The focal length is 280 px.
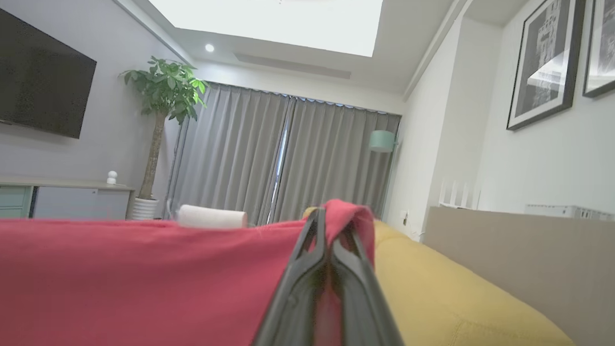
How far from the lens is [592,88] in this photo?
886mm

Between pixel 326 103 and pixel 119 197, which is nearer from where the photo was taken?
pixel 119 197

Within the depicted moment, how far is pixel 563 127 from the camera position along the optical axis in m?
1.046

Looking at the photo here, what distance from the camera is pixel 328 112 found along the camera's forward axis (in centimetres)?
383.0

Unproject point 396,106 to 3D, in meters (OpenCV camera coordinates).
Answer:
(1.162, -0.864, 3.671)

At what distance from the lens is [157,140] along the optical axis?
341.5 cm

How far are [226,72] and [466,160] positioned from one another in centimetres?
337.1

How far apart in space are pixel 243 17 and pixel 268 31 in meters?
0.278

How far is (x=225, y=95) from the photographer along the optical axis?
4030 millimetres

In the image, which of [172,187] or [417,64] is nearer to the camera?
[417,64]

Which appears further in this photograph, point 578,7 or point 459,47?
point 459,47

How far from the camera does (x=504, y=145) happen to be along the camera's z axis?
1468mm

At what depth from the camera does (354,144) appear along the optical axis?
374.1cm

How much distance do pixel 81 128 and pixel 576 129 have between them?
3.375 metres

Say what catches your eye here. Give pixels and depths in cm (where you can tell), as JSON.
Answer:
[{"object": "yellow sofa", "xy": [463, 308], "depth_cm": 51.8}, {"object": "garment", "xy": [104, 286]}]

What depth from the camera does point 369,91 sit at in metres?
3.733

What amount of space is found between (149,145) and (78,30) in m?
1.317

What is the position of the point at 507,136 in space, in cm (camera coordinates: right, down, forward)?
(108.1, -20.0, 145.3)
